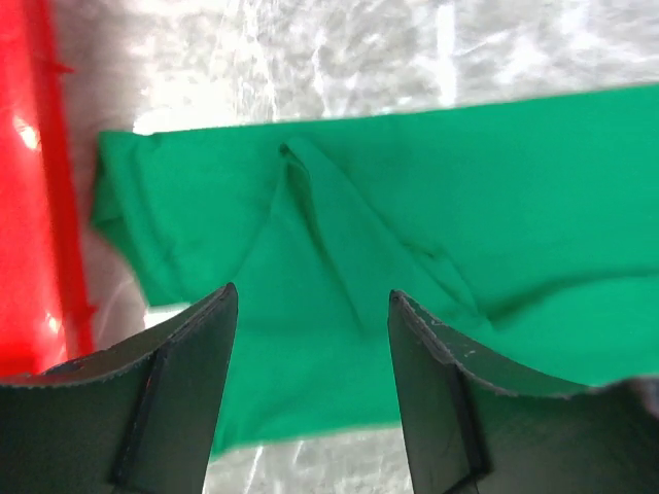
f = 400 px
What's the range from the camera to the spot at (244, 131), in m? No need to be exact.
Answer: Around 0.26m
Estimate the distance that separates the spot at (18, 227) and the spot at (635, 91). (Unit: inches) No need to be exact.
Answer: Around 16in
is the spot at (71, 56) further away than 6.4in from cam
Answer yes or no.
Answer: Yes
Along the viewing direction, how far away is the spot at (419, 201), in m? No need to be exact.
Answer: Around 0.29m
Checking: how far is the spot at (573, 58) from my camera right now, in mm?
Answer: Around 290mm
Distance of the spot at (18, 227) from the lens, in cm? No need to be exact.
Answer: Around 18cm
